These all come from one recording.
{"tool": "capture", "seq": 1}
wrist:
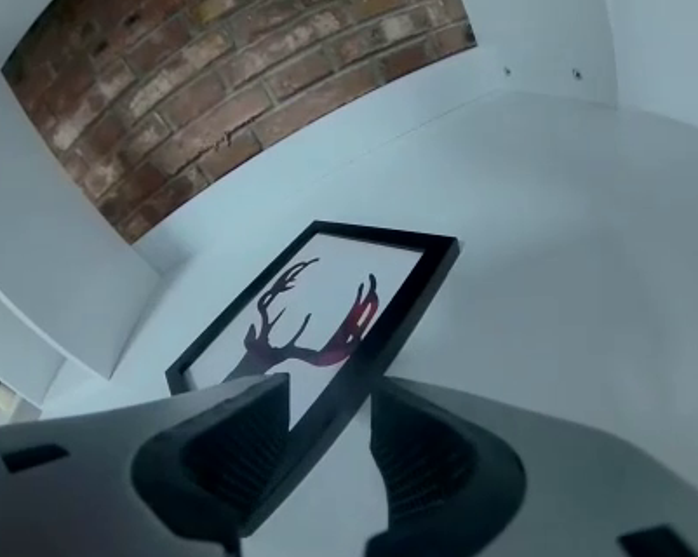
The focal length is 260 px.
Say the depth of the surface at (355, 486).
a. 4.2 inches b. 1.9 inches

a

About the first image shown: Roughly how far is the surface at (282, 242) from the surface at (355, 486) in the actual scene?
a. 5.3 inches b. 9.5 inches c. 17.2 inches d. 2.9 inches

b

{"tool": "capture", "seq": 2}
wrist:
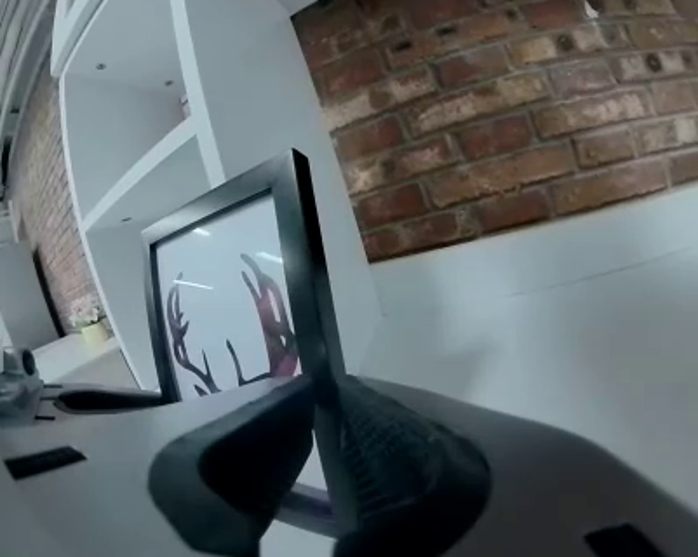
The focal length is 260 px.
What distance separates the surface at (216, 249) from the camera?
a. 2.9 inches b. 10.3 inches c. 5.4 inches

c

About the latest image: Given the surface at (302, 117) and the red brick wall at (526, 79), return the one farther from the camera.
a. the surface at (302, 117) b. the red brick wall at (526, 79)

b

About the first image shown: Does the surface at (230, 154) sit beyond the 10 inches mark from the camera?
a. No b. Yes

b

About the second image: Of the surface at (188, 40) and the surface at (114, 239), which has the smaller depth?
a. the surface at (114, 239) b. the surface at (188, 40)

b

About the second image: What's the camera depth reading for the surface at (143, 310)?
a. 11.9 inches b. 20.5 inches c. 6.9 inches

a

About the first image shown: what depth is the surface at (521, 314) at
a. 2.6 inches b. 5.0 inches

b

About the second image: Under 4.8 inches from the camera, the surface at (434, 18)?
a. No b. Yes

a

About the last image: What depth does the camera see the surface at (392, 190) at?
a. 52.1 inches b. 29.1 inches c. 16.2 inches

c

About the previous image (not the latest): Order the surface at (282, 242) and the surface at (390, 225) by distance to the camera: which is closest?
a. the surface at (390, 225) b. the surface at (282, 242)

a

